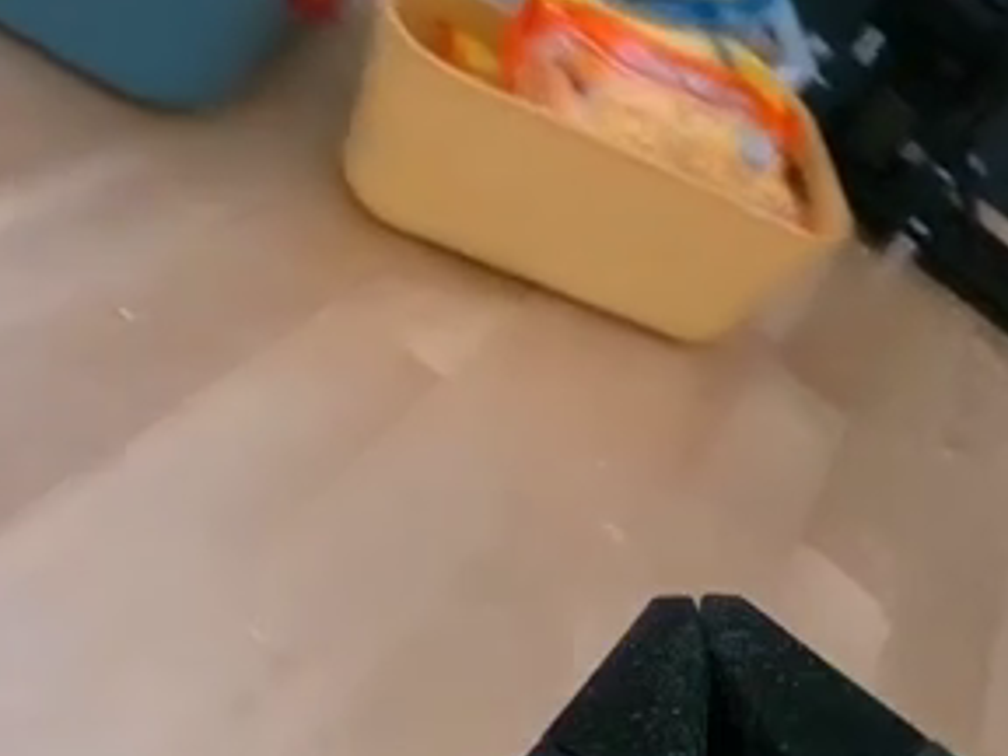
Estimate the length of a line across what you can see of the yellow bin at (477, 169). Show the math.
Actual size ≈ 18.9 cm
Edges: (373, 38), (788, 279)
Size in the image = √((788 − 373)² + (279 − 38)²) = 480 px
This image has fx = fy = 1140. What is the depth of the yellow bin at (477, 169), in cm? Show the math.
Distance = focal length × actual size / size in the image = 1140 × 18.9 / 480 = 44.9 cm
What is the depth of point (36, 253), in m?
0.352
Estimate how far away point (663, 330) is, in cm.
49.4
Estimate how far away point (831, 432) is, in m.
0.522
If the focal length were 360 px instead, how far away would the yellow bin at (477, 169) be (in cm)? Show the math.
Distance = focal length × actual size / size in the image = 360 × 18.9 / 480 = 14.2 cm
